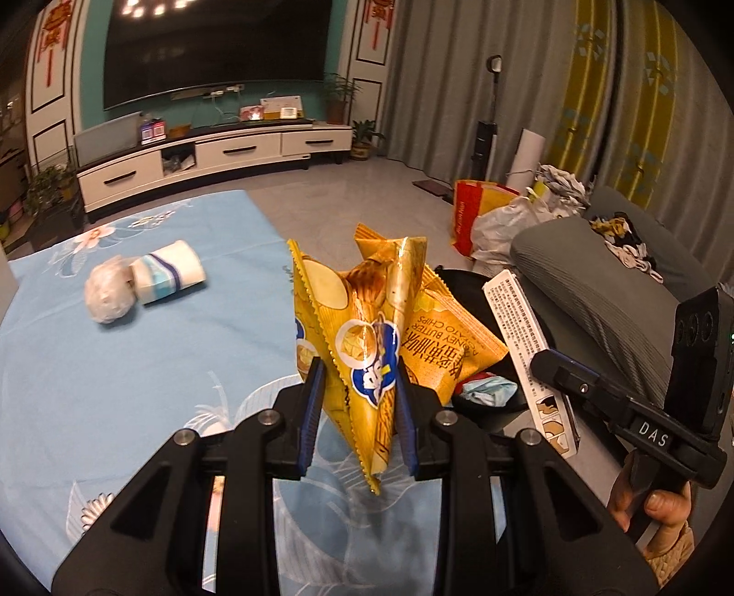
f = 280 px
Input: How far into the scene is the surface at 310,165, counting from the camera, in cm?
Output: ~206.0 centimeters
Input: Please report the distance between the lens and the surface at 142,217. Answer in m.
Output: ~0.427 meters
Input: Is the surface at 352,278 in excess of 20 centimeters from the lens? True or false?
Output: false
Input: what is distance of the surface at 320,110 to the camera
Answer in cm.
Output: ~195.8 centimeters
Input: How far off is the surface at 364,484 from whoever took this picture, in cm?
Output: ~17.4 centimeters
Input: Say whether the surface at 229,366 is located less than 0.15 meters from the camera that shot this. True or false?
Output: false
